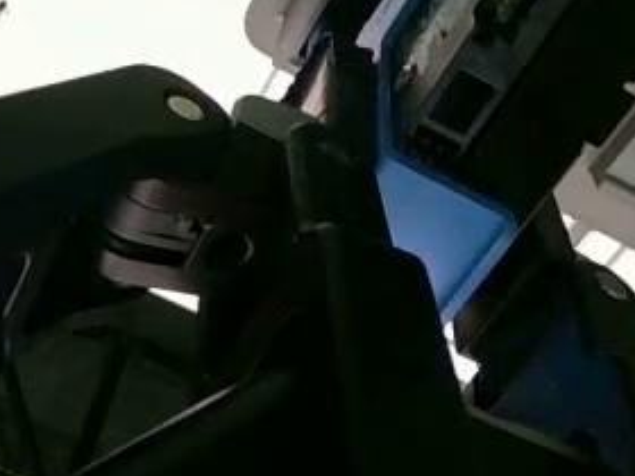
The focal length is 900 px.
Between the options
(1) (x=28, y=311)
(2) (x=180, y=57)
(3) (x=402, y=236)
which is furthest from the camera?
(2) (x=180, y=57)

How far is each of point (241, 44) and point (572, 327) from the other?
0.612 feet

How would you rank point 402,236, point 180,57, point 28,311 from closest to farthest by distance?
point 28,311 < point 402,236 < point 180,57

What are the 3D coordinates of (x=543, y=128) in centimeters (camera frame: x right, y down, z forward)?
(2.8, -1.4, 11.2)

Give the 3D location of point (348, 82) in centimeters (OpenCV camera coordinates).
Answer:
(0.5, -2.3, 13.4)

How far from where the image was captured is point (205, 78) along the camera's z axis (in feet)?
0.926

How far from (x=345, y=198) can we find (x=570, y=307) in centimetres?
3.4

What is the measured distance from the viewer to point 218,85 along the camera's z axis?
28.3cm

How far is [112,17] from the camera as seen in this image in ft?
0.896

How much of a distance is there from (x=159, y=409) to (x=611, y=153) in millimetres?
1231

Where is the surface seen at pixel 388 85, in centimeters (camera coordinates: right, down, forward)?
(1.1, -2.2, 13.1)

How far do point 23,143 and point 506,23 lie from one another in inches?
2.30

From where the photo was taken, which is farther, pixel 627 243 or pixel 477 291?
pixel 627 243

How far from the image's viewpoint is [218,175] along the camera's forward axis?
4.20 inches

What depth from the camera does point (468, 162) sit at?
0.116m

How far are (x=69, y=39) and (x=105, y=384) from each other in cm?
110.6

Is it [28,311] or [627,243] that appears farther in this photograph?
[627,243]

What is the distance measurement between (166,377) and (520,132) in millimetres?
1330

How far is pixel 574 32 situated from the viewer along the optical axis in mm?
105

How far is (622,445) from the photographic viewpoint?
3.60 inches

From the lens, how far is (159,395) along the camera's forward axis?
141.4 cm

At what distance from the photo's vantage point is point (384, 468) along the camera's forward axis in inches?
2.74

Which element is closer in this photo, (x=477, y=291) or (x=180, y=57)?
(x=477, y=291)
